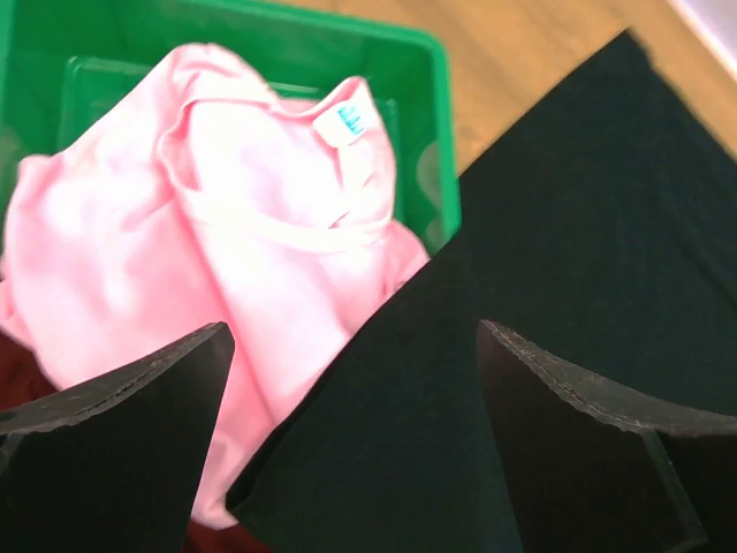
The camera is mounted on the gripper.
d(the spot at pixel <266, 156>, the spot at pixel <271, 161>) (mm) ... 4
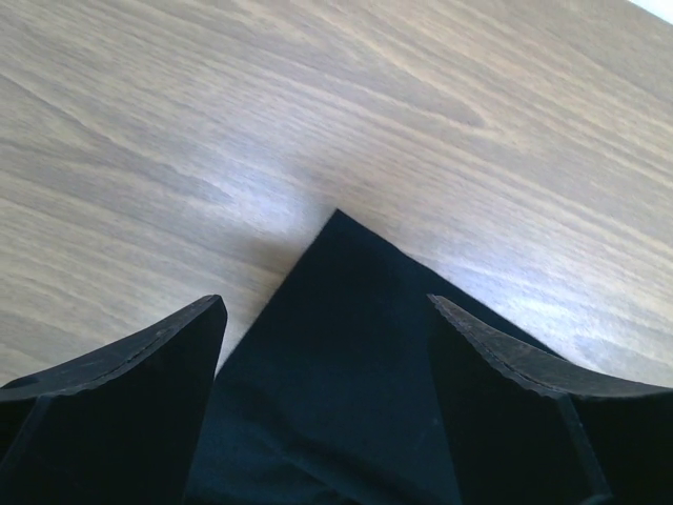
d(the spot at pixel <566, 163>, the spot at pixel <552, 170>) (mm) ... 7
